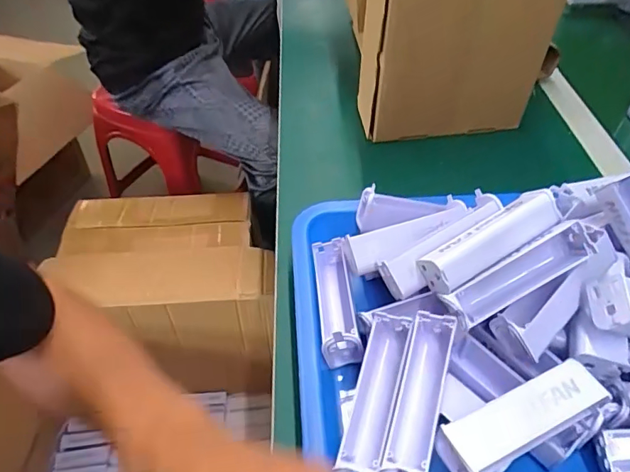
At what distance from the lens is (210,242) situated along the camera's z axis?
3.264 ft

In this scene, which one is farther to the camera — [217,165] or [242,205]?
[217,165]

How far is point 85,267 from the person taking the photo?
0.928m

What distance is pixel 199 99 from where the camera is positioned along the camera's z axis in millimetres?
1041

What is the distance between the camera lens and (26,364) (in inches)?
13.25

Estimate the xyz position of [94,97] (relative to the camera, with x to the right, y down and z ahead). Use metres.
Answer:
(-0.548, -0.343, 1.224)

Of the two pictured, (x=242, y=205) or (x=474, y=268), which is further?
(x=242, y=205)

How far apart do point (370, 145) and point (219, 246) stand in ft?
1.551

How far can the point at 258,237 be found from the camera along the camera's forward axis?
3.219ft

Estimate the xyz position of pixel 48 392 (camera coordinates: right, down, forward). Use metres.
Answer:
(-0.190, 0.112, 0.341)

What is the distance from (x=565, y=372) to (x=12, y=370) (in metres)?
0.373

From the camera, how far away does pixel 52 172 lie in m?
1.504

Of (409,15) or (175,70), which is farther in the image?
(175,70)

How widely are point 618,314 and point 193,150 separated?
1058mm

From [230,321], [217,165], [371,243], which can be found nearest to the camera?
[371,243]

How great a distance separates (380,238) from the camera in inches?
14.61

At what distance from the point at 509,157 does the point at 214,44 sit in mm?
805

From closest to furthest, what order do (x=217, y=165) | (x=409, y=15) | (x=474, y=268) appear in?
(x=474, y=268) → (x=409, y=15) → (x=217, y=165)

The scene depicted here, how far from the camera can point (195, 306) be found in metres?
0.812

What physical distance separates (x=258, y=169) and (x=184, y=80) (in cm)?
24.5

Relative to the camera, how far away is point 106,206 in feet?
3.586

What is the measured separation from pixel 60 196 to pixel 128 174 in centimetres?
26.2

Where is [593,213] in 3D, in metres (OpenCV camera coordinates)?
(0.231, -0.018, 0.397)
